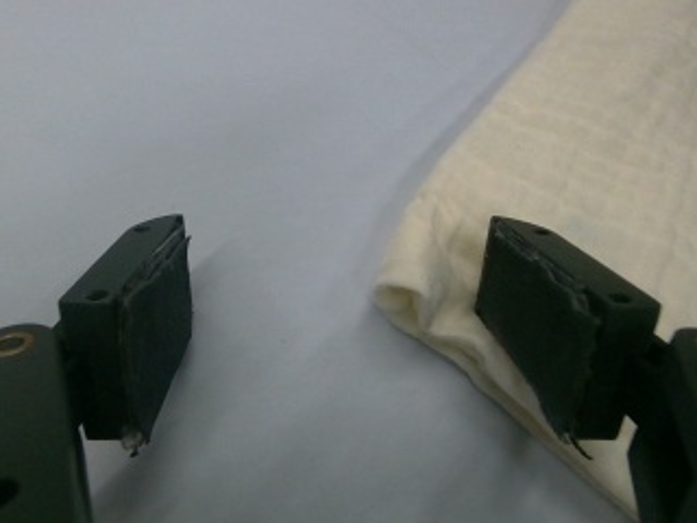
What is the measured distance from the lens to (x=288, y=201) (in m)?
0.120

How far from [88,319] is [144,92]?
0.091 m

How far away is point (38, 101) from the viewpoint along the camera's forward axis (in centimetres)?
12.4

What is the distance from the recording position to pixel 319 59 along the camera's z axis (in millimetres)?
146

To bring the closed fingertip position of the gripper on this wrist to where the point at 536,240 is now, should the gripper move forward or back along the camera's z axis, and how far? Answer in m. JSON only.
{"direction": "back", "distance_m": 0.025}

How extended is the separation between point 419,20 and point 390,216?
82 mm

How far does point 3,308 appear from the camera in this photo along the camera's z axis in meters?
0.096

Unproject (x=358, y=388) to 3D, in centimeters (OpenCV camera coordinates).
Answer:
(0.2, 2.7, 10.2)

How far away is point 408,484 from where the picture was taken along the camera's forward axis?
0.094m

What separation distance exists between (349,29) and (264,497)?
139 mm

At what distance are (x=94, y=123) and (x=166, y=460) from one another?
9.1cm

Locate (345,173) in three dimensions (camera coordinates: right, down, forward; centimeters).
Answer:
(-0.1, -2.4, 12.9)

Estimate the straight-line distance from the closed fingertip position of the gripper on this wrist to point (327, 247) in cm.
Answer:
1.2

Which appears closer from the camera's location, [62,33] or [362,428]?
[362,428]

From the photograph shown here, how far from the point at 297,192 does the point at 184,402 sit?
58 mm

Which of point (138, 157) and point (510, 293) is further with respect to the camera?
point (138, 157)

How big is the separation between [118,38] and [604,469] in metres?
0.168

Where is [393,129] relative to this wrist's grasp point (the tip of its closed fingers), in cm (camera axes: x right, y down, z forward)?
(1.3, -4.5, 2.7)

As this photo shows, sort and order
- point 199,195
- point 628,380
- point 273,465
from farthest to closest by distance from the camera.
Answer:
point 199,195 > point 273,465 > point 628,380

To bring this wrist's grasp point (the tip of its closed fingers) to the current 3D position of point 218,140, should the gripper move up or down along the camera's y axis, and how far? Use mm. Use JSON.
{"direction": "up", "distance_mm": 40}

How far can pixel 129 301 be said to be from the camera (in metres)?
0.066

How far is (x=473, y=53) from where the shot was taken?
0.541ft

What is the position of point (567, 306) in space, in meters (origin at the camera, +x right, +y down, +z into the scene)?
(0.033, 0.007, 0.074)

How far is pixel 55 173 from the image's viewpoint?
0.373 ft

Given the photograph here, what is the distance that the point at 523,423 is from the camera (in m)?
0.103

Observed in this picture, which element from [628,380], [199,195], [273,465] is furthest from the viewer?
[199,195]

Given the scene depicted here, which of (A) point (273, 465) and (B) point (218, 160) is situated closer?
(A) point (273, 465)
